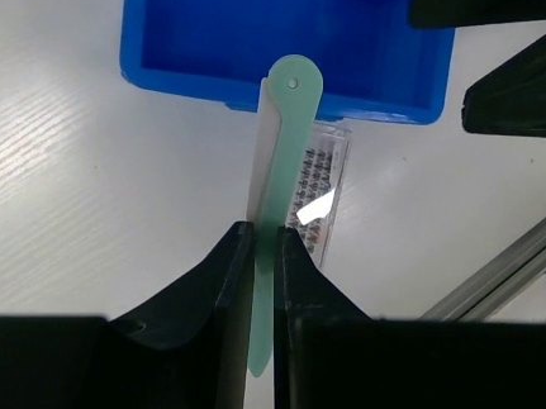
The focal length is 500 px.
Q: Estimate the camera's range to point [375, 155].
A) 158.7 cm
B) 79.6 cm
C) 39.9 cm
D) 316.4 cm
A: C
Q: Next, the distance between point [153, 89] and point [536, 281].
A) 70.4 cm
B) 41.1 cm
A: B
Q: Point [207, 12] is how far from the camera?
A) 60.5 cm
B) 33.0 cm
A: B
Q: closer to camera: point [446, 257] or point [74, 304]?
A) point [446, 257]
B) point [74, 304]
A: B
Q: How much farther from the viewer is point [536, 281] than point [417, 331]?
A) 13.5 cm
B) 80.4 cm
C) 24.5 cm
D) 44.4 cm
A: D
Q: Measure how far point [417, 331] and point [375, 155] are from each other.
A) 37.6 cm
B) 10.2 cm
C) 19.5 cm
D) 5.3 cm
A: A
Q: Work out how far point [153, 89] is from the camera's viewpoint.
A) 25.2 cm
B) 46.7 cm
A: A
